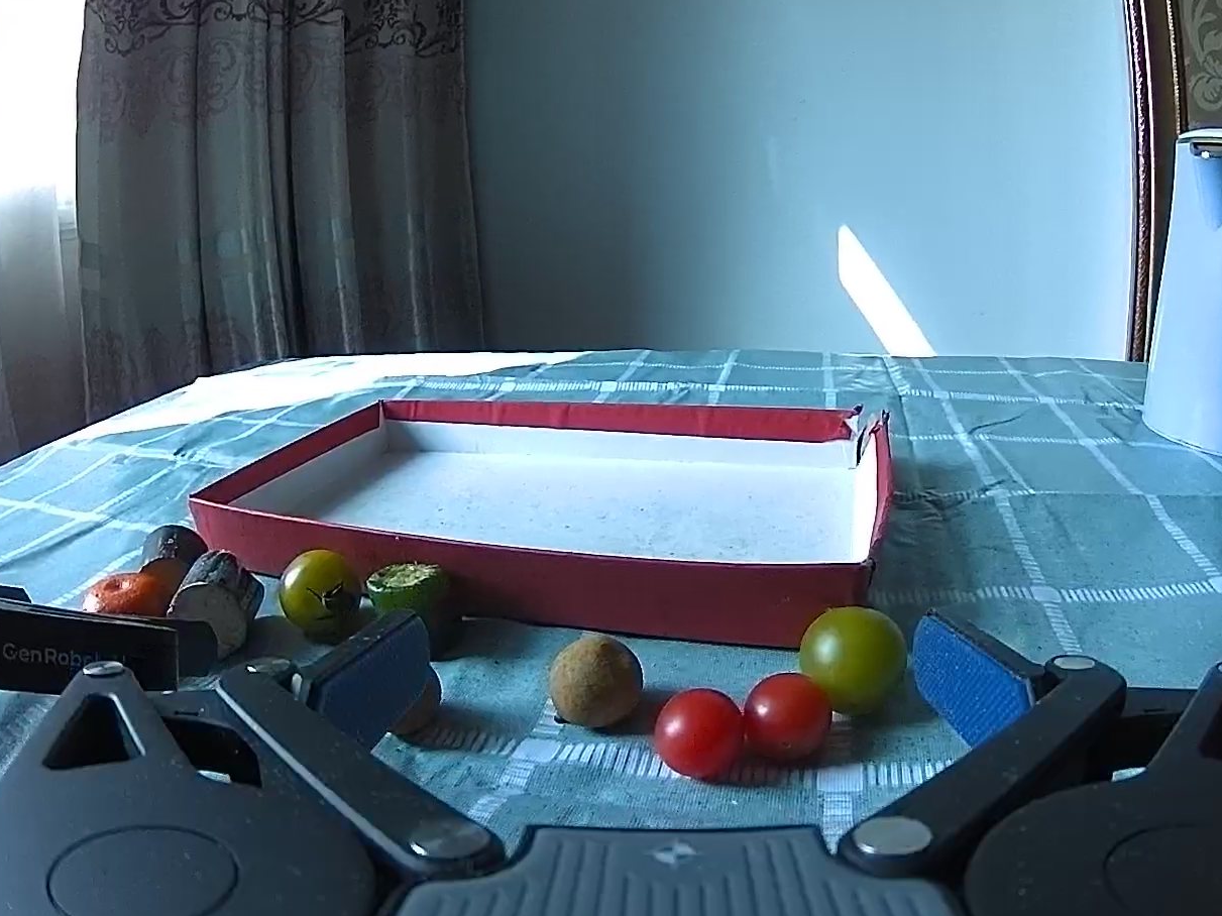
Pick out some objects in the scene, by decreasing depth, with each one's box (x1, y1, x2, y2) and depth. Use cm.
red cardboard box lid: [190, 400, 892, 649], 36.5 cm
green tomato: [279, 550, 362, 640], 26.3 cm
cut green fruit: [365, 563, 458, 659], 26.0 cm
orange fruit: [82, 571, 175, 617], 23.9 cm
brown round fruit: [549, 633, 643, 728], 21.8 cm
green tomato: [799, 606, 907, 715], 21.5 cm
red cherry tomato: [744, 672, 832, 762], 20.0 cm
red cherry tomato: [654, 689, 744, 780], 19.5 cm

